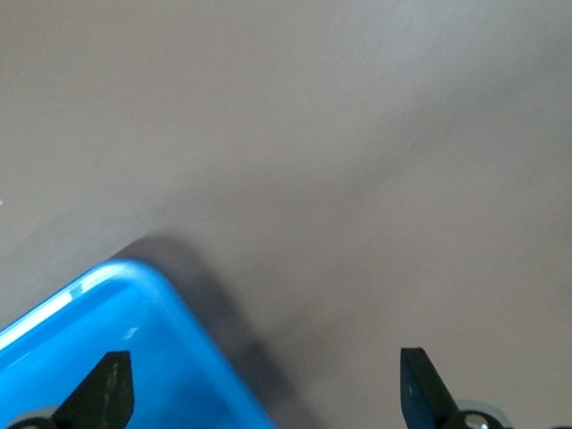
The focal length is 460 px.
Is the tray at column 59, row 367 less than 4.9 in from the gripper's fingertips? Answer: no
